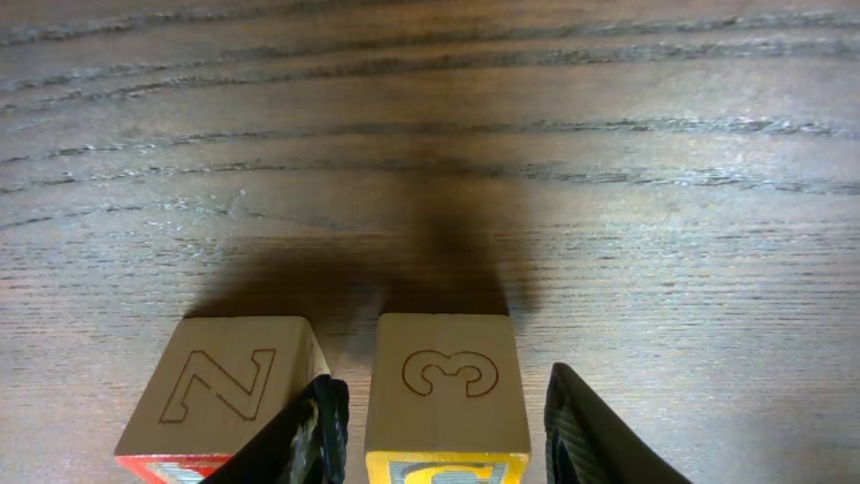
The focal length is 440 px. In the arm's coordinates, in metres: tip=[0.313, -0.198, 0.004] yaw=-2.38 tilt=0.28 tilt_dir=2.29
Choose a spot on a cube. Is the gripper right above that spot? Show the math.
Cube: pixel (446, 436)
Spot straight below the gripper: (427, 344)
Gap right in the image ~ 0.004 m
Gap up in the image ~ 0.013 m, after correcting for the viewing angle (in raw pixels, the point is below the landing spot)
Image right, in the arm's axes = (cos(yaw), sin(yaw)) = (cos(-2.38), sin(-2.38)) = (-0.724, -0.690)
Image up, in the arm's axes = (-sin(yaw), cos(yaw)) = (0.690, -0.724)
Move = gap right * image right + gap up * image up = 0.004 * (-0.724, -0.690) + 0.013 * (0.690, -0.724) = (0.006, -0.012) m
Goal = tip + move = (0.313, -0.198) + (0.006, -0.012) = (0.319, -0.210) m
Distance to move = sqrt(0.006**2 + (-0.012)**2) = 0.013 m
Lined up (within 0.02 m)? 0.013 < 0.02, so yes
